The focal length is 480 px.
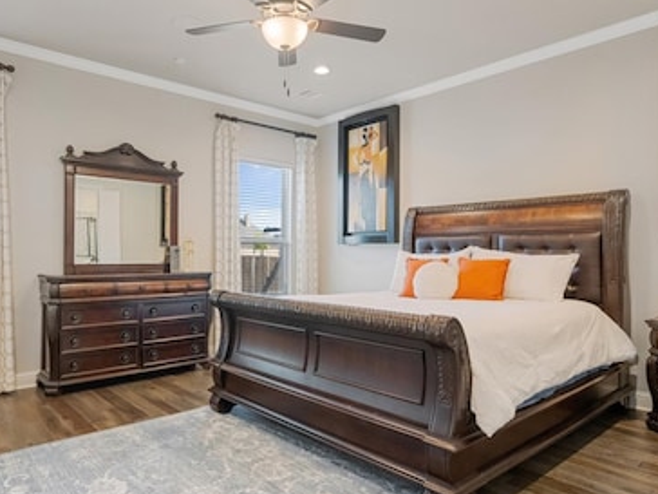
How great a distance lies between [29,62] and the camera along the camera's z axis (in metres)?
4.31

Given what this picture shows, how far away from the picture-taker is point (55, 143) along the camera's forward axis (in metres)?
4.46

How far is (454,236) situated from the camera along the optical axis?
4872mm

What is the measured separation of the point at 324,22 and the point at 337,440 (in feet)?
7.91

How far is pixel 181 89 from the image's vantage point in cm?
532

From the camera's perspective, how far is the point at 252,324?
349cm

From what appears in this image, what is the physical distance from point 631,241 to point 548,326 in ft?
5.24

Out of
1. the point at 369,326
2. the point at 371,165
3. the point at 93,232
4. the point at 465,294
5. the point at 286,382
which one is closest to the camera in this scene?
the point at 369,326

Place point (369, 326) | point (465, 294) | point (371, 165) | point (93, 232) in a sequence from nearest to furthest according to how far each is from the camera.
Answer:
1. point (369, 326)
2. point (465, 294)
3. point (93, 232)
4. point (371, 165)

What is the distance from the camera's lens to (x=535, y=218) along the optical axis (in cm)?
433

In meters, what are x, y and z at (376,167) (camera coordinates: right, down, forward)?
(0.55, -0.93, 5.86)

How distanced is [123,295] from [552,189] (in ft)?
13.0

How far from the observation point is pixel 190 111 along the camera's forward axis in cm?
543

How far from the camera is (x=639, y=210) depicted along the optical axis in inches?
155

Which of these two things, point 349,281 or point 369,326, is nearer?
point 369,326

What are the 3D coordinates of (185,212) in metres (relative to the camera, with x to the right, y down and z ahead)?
(-1.62, -0.37, 5.37)

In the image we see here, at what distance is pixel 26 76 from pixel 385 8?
318cm

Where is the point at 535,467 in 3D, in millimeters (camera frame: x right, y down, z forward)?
(1196, 1289, 2819)

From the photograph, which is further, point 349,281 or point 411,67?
point 349,281

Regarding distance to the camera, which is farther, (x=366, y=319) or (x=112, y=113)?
(x=112, y=113)

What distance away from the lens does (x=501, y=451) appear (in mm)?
2495

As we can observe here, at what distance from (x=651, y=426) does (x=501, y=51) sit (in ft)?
10.7

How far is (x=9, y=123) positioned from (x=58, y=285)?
151 cm
